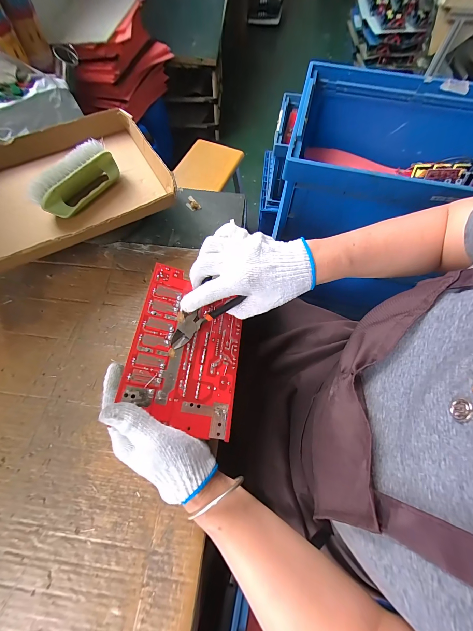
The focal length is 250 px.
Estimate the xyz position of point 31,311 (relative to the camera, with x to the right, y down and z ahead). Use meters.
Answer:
(-0.310, -0.006, 0.380)

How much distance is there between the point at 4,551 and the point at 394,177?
2.399 ft

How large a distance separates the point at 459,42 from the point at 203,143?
5.091 feet

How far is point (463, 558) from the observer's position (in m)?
0.120

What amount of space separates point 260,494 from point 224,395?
0.193m

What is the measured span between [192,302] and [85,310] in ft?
0.664

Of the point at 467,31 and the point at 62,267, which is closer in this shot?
the point at 62,267

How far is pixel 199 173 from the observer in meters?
1.081

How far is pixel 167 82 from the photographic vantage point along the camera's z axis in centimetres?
137.6

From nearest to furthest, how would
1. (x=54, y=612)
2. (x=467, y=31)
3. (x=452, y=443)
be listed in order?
(x=452, y=443)
(x=54, y=612)
(x=467, y=31)

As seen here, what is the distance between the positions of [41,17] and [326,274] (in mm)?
1659

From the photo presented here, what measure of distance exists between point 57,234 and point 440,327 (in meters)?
0.463

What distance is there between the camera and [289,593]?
0.702 feet

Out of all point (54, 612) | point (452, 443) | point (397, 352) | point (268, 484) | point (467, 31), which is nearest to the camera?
point (452, 443)

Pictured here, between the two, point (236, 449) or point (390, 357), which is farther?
point (236, 449)

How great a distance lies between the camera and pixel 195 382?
11.58 inches

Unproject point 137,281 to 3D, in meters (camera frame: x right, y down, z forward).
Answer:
(-0.160, -0.055, 0.404)

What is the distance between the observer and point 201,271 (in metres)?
0.289

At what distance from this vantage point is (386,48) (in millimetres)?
1891

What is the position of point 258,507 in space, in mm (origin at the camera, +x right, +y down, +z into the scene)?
(23, 201, 263)

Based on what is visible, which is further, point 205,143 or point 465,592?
point 205,143

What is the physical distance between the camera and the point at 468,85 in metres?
0.546

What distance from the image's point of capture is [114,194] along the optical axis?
0.388 meters
